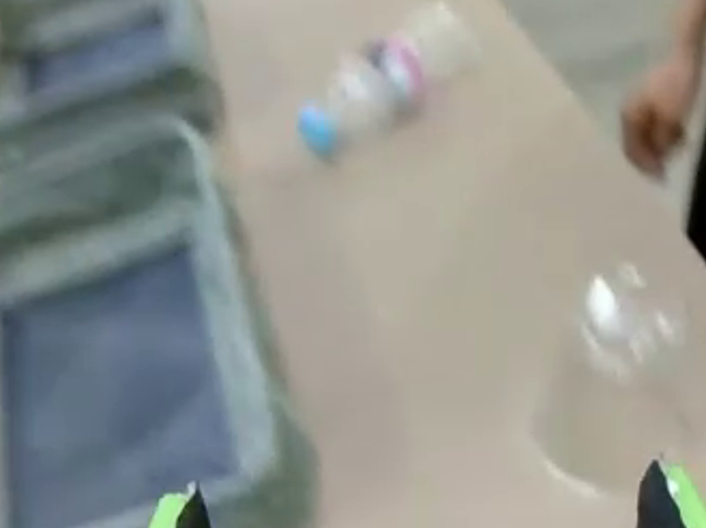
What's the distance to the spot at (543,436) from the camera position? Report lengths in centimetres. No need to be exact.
42 cm.

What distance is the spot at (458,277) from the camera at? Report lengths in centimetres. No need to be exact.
50 cm.

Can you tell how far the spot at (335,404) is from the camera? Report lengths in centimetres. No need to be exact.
46 cm.

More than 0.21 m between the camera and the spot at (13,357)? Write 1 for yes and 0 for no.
1

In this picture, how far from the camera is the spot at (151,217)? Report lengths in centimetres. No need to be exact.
57 cm.

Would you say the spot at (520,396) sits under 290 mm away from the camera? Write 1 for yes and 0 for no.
0

